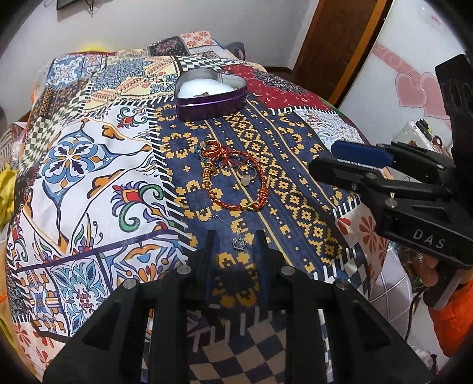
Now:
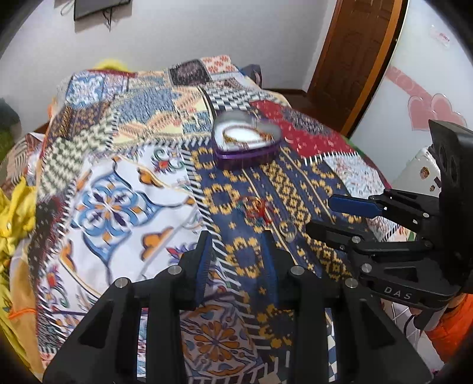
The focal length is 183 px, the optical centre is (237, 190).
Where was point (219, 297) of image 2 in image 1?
[158, 235]
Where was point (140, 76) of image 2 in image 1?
[120, 54]
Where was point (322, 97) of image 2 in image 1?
[308, 75]
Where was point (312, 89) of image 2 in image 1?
[297, 66]
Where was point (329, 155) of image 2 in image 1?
[300, 108]
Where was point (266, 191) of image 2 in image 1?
[226, 136]
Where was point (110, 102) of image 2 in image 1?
[88, 79]
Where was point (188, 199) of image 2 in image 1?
[145, 146]
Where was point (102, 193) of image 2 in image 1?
[66, 146]
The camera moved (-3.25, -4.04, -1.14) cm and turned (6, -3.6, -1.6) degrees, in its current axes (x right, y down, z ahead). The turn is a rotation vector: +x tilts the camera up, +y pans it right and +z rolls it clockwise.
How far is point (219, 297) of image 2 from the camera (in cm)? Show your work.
Same point in image 1: (158, 235)
Lens distortion: too large to triangulate
Depth by eye ≈ 11.8 cm
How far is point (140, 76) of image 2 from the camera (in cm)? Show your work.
Same point in image 1: (120, 54)
Lens distortion: too large to triangulate
Depth by eye ≈ 54.1 cm
